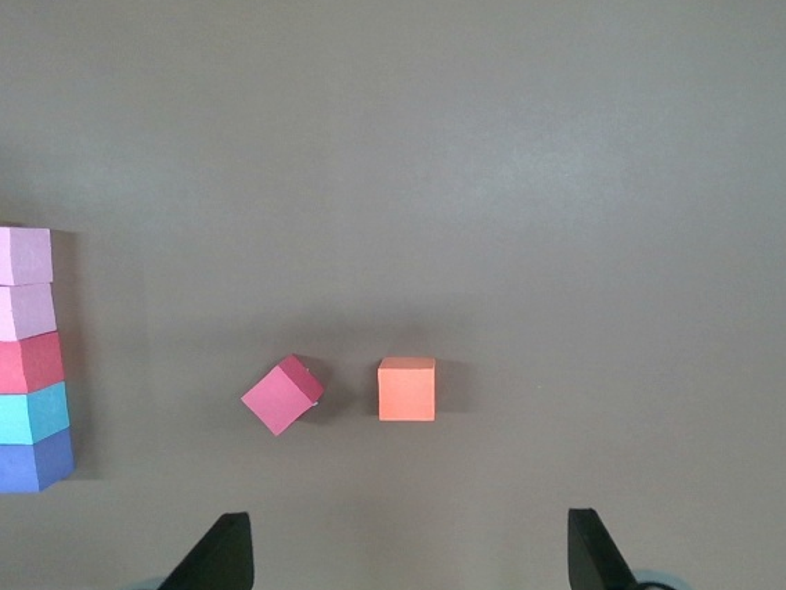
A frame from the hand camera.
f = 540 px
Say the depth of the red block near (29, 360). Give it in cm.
60.1 cm
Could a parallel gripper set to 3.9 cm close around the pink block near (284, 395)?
no
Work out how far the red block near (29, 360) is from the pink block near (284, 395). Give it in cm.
29.6 cm
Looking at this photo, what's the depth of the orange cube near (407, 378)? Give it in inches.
23.2 in
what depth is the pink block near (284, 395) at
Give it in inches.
23.3 in
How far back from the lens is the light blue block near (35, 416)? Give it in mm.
607 mm
